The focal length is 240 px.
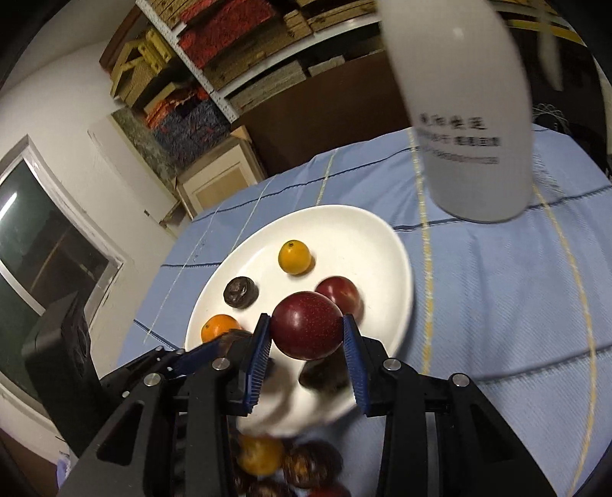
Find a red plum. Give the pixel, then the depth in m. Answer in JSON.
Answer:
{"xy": [308, 325], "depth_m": 0.107}

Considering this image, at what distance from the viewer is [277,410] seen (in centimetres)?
16.9

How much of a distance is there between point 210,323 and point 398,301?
182mm

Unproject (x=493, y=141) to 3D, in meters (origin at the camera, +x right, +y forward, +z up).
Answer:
(0.148, 0.125, 0.095)

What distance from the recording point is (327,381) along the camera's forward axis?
0.140m

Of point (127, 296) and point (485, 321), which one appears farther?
point (127, 296)

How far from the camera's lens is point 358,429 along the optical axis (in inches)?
5.51

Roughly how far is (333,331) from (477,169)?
180mm

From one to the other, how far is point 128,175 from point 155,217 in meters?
0.332

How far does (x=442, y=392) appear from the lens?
2.47 inches

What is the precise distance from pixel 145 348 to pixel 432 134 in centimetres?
53.9

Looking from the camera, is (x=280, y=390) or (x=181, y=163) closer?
(x=280, y=390)

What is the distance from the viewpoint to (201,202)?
50.74 inches

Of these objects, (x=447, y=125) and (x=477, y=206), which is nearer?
(x=447, y=125)

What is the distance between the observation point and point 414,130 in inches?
7.65

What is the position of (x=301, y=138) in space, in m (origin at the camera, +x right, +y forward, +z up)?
(-0.028, 0.961, 0.548)

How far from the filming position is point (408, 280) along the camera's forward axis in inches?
6.31

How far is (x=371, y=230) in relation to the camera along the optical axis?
22.3 cm
